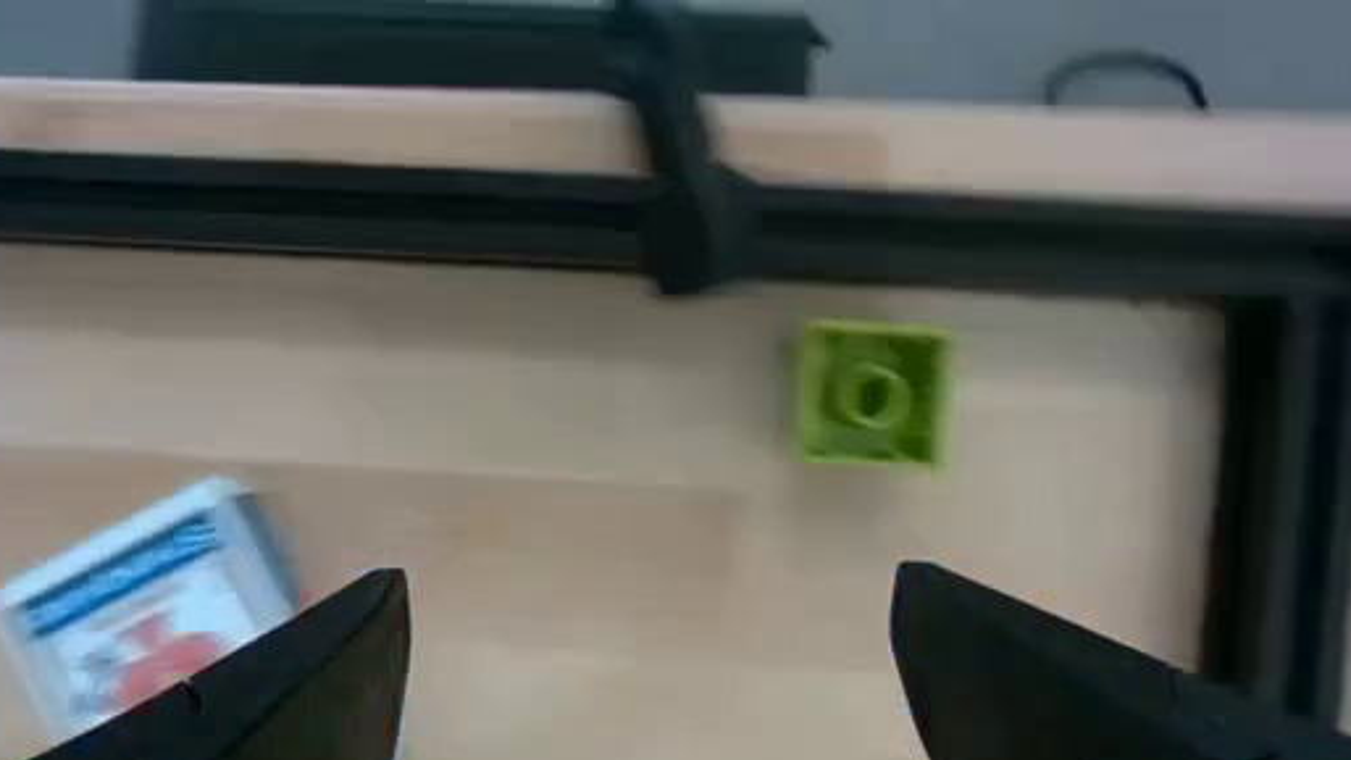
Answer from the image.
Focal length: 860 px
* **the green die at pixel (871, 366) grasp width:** 0.03 m
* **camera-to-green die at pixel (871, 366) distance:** 0.19 m
